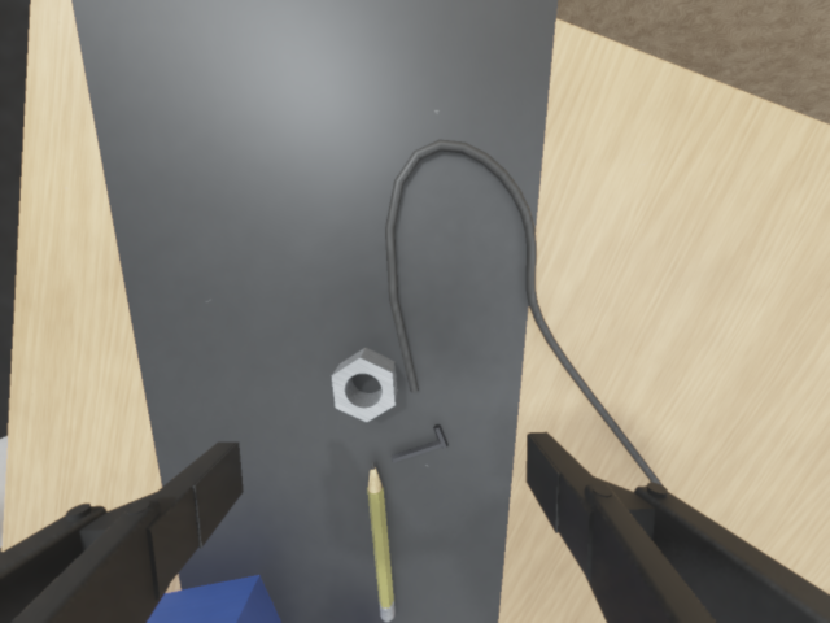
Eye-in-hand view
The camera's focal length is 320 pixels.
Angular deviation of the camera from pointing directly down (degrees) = 13
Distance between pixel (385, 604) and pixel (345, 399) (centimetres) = 15.3
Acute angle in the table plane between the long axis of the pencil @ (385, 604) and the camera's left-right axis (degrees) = 87
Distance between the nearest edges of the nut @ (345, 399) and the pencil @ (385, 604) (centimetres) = 3.4
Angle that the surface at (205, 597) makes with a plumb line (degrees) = 0
